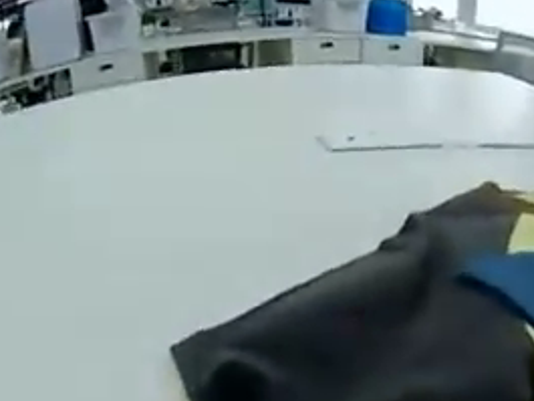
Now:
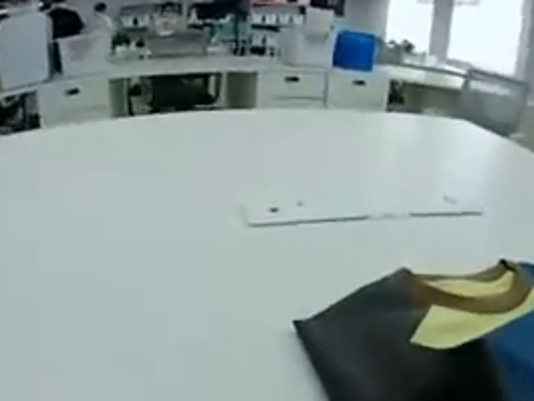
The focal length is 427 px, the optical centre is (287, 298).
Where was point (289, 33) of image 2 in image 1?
[320, 0]
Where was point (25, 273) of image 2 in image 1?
[97, 200]
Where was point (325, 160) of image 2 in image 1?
[383, 102]
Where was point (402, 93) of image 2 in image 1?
[435, 57]
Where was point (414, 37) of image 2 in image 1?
[441, 4]
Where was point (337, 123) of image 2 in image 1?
[386, 75]
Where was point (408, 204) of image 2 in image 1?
[473, 137]
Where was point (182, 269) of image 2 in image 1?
[268, 185]
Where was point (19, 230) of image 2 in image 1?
[83, 169]
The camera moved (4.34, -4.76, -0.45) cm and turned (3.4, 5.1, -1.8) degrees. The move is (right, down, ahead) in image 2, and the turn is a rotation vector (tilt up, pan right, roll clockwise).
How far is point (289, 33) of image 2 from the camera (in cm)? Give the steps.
In image 1: (320, 0)
Lens distortion: too large to triangulate
Estimated depth ≈ 217.3 cm
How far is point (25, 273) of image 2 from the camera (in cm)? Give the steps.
In image 1: (97, 200)
Lens distortion: too large to triangulate
Estimated depth ≈ 32.5 cm
